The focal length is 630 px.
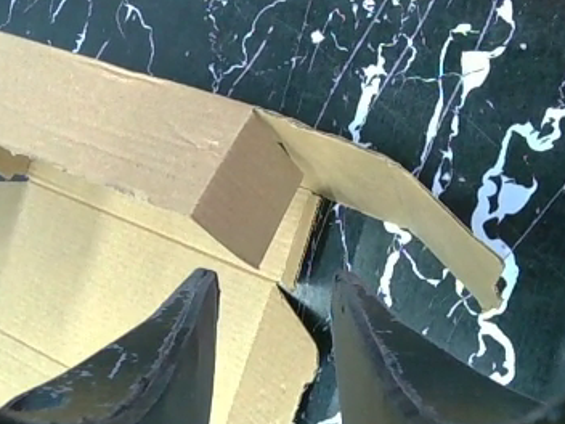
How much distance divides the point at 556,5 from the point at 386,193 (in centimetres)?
11.9

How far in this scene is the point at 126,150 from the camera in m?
0.238

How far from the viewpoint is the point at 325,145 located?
229 millimetres

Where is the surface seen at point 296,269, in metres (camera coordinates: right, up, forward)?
(0.007, -0.028, 0.312)

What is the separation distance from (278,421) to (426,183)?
13.6 centimetres

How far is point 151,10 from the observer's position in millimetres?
356

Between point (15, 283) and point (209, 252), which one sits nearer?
point (209, 252)

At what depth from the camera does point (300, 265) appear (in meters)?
0.312

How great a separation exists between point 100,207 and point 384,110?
0.168 m

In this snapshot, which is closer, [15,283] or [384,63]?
[384,63]

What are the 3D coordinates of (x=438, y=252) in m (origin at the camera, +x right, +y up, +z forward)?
(0.069, -0.018, 0.279)

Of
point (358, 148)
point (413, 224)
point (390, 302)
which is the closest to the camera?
point (358, 148)

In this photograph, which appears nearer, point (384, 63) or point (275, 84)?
point (384, 63)

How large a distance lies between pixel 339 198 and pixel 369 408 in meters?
0.214

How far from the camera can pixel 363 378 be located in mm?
94

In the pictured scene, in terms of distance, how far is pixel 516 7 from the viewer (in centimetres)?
28.4

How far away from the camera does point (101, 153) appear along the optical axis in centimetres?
24.0

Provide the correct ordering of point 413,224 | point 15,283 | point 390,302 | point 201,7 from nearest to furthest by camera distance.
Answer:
point 413,224
point 390,302
point 201,7
point 15,283

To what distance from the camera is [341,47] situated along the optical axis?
31.3 centimetres

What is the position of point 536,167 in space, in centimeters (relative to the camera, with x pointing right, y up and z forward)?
(11.2, 1.9, 27.6)

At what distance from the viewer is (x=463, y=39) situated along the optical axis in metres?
0.292

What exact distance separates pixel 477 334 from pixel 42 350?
0.793ft

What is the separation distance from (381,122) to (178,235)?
121 mm
